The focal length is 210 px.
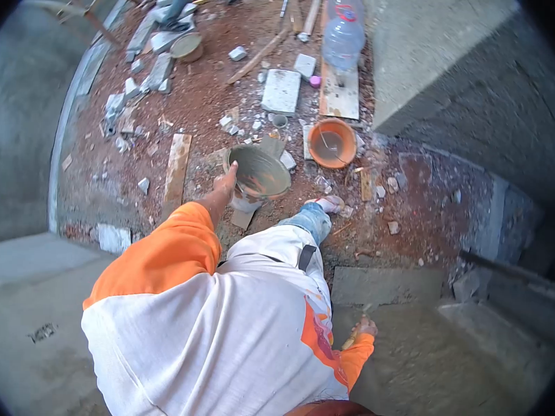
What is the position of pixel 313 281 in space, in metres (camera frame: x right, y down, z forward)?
(0.065, 0.132, 0.362)

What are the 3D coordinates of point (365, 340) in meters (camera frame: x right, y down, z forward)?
(0.248, 0.365, 0.471)

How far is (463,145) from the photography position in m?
0.913

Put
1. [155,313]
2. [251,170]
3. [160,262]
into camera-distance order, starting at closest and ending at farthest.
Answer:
1. [155,313]
2. [160,262]
3. [251,170]

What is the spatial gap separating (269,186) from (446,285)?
162.9 centimetres

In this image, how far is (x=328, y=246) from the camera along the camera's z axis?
51.05 inches

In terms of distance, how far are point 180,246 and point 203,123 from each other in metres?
1.310

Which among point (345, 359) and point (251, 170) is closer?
point (345, 359)

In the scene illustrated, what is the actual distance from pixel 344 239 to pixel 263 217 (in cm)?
52.4

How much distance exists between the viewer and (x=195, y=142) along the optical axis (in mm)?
1265

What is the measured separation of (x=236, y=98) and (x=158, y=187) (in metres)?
0.813

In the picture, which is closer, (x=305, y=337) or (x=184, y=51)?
(x=305, y=337)

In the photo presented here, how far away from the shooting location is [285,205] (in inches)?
50.45

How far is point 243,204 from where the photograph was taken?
0.732 m

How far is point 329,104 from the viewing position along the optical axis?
117.6cm

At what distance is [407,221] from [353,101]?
862 mm

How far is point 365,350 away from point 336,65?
60.42 inches

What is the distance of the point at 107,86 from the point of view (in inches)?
51.53

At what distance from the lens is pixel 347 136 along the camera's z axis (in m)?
1.025

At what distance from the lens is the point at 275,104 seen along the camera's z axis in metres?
1.137

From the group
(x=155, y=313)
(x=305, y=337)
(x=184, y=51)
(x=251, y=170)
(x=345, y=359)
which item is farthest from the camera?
(x=184, y=51)

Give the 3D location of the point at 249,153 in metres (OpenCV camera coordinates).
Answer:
(-0.106, -0.210, 0.802)

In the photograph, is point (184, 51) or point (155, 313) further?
point (184, 51)
